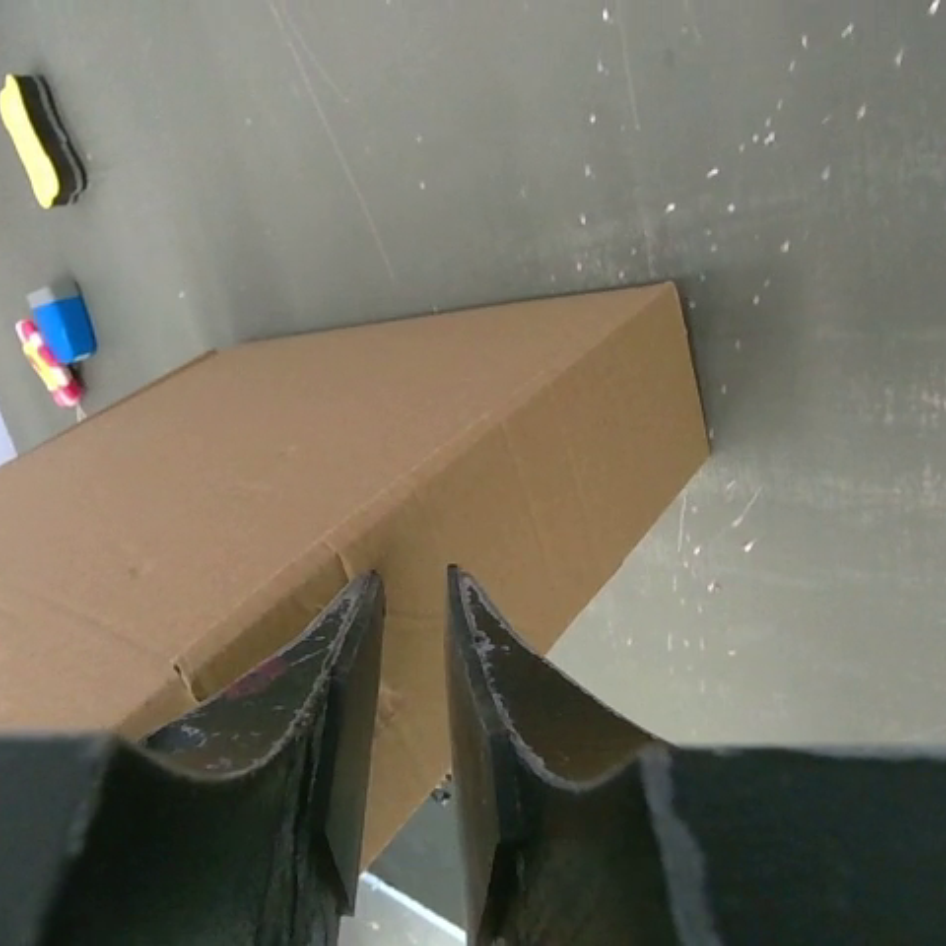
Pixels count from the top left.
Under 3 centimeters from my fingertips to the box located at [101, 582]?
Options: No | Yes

No

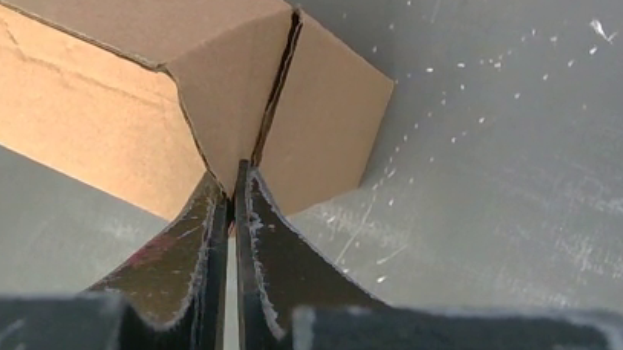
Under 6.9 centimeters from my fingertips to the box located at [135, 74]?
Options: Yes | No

Yes

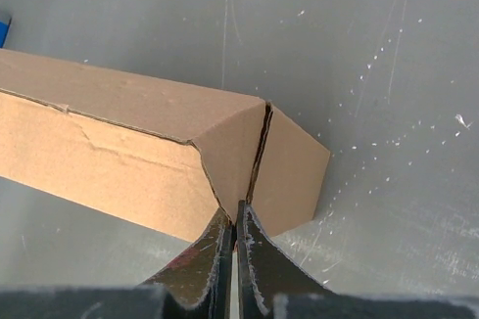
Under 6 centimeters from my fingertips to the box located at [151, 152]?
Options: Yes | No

Yes

